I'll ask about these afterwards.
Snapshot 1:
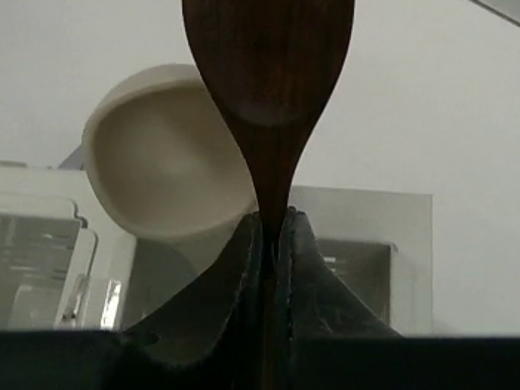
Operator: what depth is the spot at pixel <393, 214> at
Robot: 0.165 metres
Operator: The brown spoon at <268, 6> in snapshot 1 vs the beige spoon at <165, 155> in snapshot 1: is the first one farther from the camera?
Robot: no
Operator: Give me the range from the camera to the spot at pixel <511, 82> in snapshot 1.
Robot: 0.319 metres
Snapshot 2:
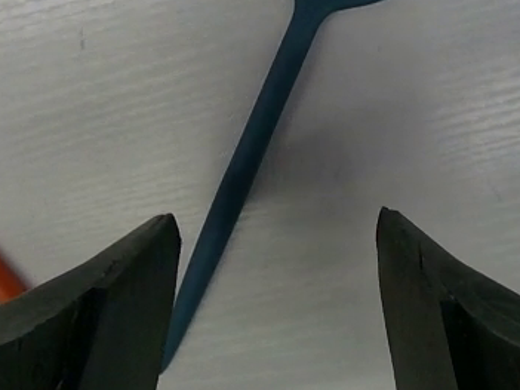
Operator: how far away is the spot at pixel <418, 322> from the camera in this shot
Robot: 0.100 metres
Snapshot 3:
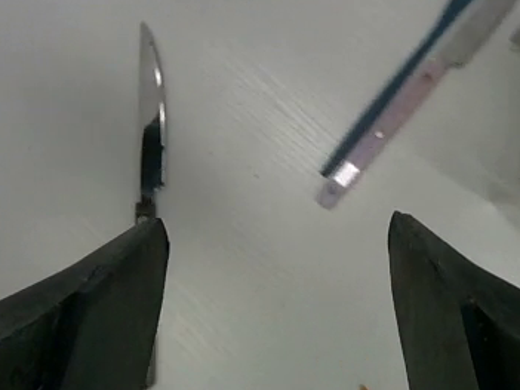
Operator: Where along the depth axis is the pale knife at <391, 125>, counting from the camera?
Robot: 0.364 metres
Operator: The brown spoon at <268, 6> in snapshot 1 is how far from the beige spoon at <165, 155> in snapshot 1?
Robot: 0.056 metres
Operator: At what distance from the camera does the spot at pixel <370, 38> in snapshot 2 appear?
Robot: 0.152 metres
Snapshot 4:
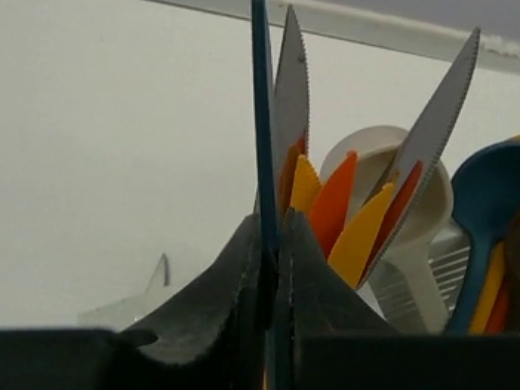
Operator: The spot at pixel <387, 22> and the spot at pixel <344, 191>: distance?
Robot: 0.337 metres
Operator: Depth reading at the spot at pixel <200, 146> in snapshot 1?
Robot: 0.148 metres
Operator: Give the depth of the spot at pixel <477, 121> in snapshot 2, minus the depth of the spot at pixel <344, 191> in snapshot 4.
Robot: -0.025 metres
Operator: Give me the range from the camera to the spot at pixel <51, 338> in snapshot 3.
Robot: 0.083 metres
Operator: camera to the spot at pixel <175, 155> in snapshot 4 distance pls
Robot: 0.402 metres
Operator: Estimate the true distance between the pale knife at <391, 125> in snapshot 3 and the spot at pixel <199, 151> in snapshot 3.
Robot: 0.126 metres
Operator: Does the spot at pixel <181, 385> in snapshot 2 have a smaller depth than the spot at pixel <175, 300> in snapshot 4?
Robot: no
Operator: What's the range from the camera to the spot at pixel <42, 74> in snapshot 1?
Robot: 0.359 metres
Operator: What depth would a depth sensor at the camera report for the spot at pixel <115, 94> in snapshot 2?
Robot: 0.168 metres
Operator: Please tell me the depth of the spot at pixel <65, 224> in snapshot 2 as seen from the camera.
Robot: 0.187 metres
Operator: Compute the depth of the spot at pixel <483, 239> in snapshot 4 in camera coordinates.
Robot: 0.220 metres
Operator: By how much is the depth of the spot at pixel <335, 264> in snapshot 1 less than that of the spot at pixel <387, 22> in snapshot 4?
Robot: 0.300 metres
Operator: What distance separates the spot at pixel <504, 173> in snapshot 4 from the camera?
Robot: 0.203 metres
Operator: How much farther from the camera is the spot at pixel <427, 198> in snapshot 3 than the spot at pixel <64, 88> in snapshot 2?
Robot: 0.194 metres
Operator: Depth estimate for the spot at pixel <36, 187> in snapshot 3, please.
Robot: 0.401 metres
